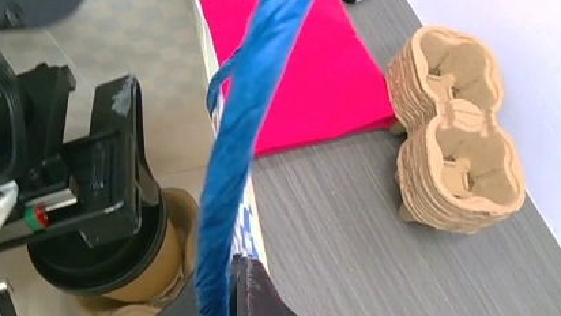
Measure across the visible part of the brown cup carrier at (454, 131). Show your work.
Physical span ~ 22.2 cm
Edge pixels: (442, 28), (466, 234)
Span in the image = sqrt((466 - 442)**2 + (234 - 28)**2) = 207 px
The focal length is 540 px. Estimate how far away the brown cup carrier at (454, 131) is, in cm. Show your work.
Distance = focal length * physical span / span in the image = 540 * 22.2 / 207 = 57.9 cm
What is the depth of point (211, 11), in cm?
56.4
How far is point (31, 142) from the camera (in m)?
0.20
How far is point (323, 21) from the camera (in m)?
0.62
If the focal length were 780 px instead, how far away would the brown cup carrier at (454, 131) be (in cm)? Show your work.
Distance = focal length * physical span / span in the image = 780 * 22.2 / 207 = 83.7 cm
